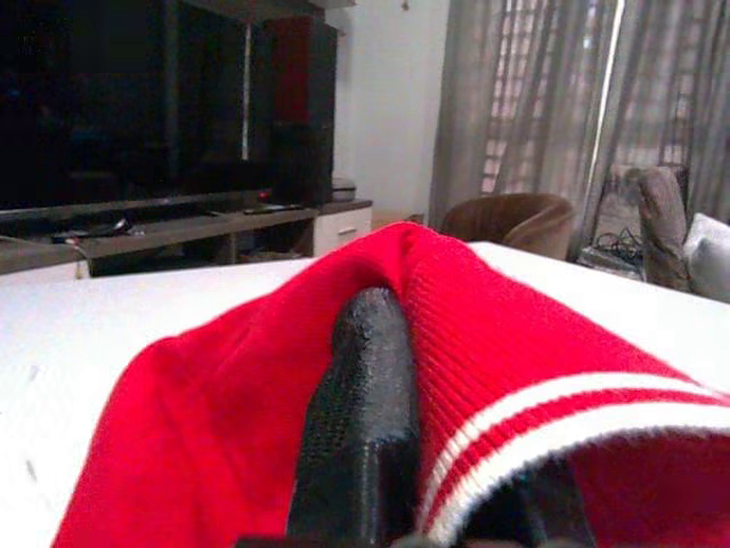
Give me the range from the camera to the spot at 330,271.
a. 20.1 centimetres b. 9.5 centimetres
b.
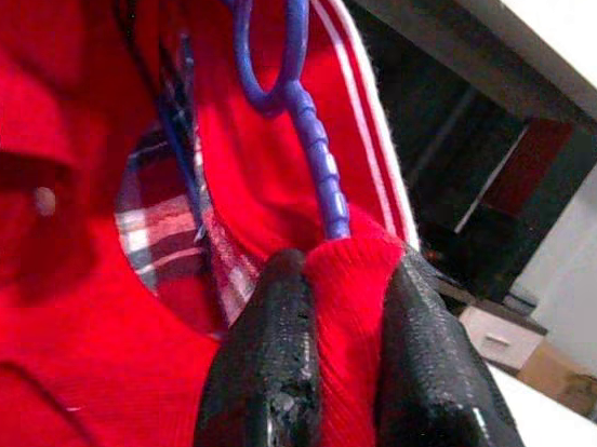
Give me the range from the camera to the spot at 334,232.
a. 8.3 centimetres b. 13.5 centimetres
a.
